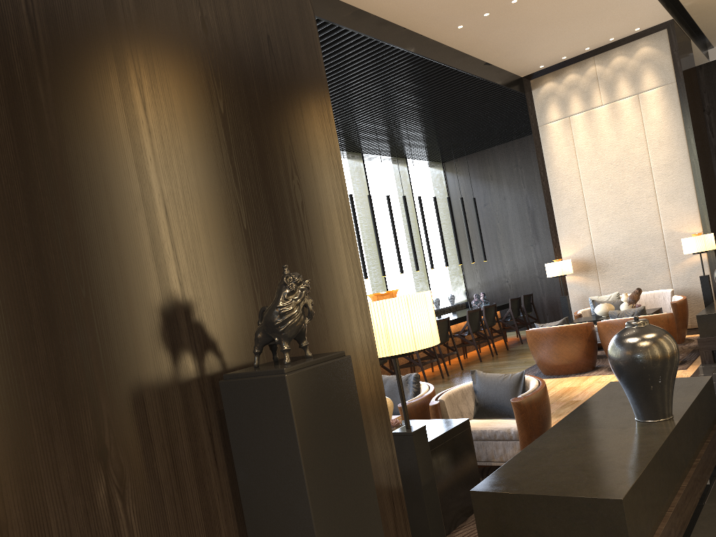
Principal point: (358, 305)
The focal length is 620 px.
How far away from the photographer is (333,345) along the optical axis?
6.49 ft

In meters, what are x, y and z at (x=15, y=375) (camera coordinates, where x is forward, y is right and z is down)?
(1.22, -0.68, 0.14)

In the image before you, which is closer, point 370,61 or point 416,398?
point 416,398

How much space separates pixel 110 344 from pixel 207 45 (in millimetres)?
894

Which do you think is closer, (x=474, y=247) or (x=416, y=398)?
(x=416, y=398)

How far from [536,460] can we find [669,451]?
0.56 m

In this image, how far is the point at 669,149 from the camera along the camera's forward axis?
8.37 m

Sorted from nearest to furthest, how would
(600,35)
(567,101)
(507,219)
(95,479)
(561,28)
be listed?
(95,479)
(561,28)
(600,35)
(567,101)
(507,219)

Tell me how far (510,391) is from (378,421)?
230 centimetres

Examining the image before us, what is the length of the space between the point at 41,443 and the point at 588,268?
8983 mm

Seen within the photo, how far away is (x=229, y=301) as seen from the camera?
1.67 metres

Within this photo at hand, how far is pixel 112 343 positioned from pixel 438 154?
12073mm

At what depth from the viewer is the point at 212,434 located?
1.57m

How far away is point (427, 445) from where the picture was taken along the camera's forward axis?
2.46 meters

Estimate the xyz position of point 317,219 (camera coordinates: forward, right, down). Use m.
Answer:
(2.00, -0.13, -0.28)

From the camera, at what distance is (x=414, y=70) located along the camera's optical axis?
7547mm

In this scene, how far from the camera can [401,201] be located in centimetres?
1235

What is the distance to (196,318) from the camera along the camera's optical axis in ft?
5.17

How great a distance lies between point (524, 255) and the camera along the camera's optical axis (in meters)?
12.9

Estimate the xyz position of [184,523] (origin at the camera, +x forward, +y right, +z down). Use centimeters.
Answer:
(147, -41, 52)

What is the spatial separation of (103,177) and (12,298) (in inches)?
13.9

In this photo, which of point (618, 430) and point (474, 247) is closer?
point (618, 430)

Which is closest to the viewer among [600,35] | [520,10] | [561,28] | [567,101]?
[520,10]
